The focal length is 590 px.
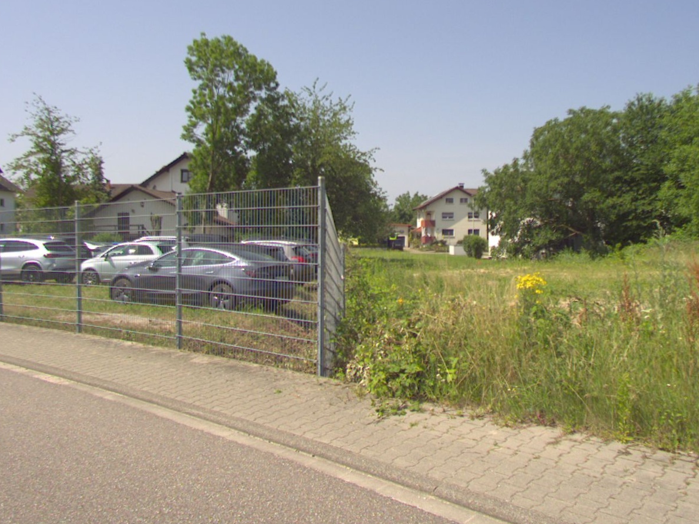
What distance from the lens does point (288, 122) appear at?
4614 centimetres

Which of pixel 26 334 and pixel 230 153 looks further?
pixel 230 153

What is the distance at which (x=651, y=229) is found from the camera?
139ft

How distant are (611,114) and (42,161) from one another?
139ft

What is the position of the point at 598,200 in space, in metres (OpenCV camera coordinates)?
(17.65, -4.26, 41.32)

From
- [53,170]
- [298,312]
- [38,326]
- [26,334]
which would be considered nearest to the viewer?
[26,334]

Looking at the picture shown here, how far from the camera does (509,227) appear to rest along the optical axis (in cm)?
4461

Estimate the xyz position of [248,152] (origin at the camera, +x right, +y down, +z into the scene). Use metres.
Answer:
(-7.59, -8.10, 44.16)

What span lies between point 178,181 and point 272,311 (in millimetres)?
51961

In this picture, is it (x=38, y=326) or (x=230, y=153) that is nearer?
(x=38, y=326)

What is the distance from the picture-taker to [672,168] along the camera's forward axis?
1513 inches

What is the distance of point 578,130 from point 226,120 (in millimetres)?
26826

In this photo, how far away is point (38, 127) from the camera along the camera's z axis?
43915mm

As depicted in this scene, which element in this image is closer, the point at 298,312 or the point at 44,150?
the point at 298,312

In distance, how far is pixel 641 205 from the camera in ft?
134

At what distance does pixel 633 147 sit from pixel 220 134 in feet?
103

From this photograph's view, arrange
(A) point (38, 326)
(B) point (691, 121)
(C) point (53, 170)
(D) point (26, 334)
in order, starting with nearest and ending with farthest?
(D) point (26, 334) → (A) point (38, 326) → (B) point (691, 121) → (C) point (53, 170)

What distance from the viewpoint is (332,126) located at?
49.0 m

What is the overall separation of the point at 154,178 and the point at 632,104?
44.6 metres

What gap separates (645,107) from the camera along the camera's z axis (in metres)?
41.3

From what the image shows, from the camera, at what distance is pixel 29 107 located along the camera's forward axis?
141ft

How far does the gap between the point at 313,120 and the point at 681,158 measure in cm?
2617

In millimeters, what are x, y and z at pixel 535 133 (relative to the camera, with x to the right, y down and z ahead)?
(15352, -10329, 47917)
